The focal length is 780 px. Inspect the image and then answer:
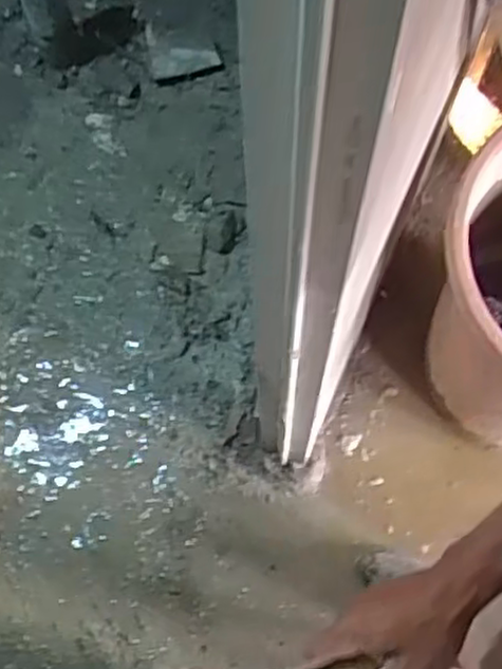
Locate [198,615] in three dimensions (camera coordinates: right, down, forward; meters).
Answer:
(-0.096, 0.504, 1.353)

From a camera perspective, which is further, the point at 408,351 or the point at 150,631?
the point at 408,351

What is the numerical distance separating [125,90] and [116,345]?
0.549m

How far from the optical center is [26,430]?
4.818 ft

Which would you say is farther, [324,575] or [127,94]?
[127,94]

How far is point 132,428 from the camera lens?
1475 mm

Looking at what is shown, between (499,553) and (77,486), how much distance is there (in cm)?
105.7

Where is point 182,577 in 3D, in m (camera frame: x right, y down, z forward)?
(-0.125, 0.439, 1.372)

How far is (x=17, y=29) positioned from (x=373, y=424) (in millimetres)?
1107

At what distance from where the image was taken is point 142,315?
5.096 ft

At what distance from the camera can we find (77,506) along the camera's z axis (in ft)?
4.700

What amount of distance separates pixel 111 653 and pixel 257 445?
1.499 feet

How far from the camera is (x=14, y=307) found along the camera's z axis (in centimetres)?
157.1

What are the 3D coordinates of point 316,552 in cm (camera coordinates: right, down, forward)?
(11.9, 39.7, 138.6)

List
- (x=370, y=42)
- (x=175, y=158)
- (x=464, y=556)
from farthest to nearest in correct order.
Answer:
(x=175, y=158)
(x=464, y=556)
(x=370, y=42)

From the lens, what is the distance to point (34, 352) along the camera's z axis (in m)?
1.531

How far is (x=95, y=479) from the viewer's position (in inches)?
57.10

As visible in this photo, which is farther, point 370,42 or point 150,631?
point 150,631

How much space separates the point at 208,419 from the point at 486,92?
0.857m

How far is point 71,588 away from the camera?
1.379 meters

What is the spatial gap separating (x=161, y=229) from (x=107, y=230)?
0.113 metres

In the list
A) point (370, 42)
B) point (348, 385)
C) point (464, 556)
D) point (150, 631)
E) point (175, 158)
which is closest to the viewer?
point (370, 42)

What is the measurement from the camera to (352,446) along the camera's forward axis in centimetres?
144.5
